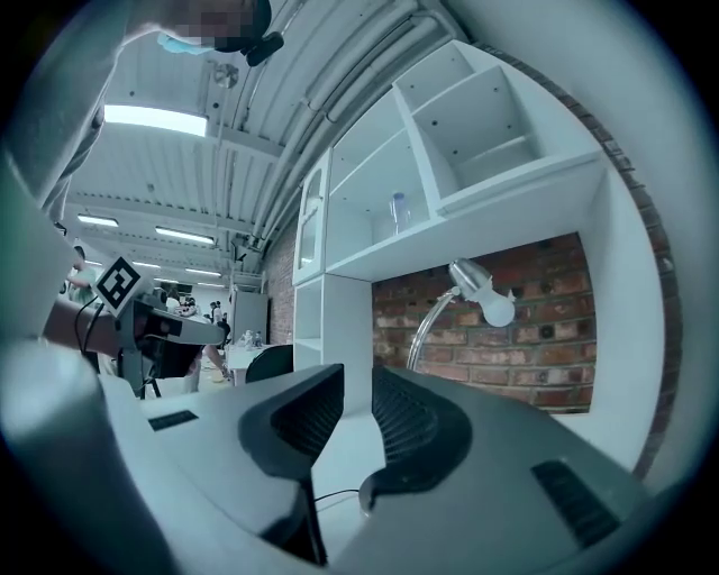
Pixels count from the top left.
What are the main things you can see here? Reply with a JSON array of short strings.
["gripper jaws", "white shelving unit", "desk lamp", "brick wall", "ceiling lights", "ceiling pipes", "black and white square marker", "people in the background"]
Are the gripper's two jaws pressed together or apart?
The two jaws are apart, with a gap between them.
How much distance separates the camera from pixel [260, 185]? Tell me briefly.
Around 201.9 centimetres.
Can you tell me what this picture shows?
A fisheye view past a dark two-jawed gripper shows a white shelving unit with a desk lamp in front of a brick wall, with people in a large bright room in the background.
